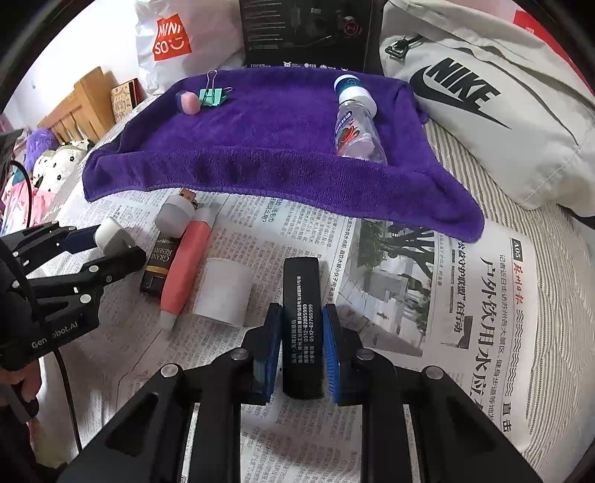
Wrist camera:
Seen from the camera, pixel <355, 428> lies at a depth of 0.090 m.
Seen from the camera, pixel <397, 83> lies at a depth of 0.208 m.
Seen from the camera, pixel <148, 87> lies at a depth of 0.297 m.
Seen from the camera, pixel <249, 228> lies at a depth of 0.155 m.
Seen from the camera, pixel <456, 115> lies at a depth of 0.183 m.
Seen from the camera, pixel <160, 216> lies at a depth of 0.128 m.
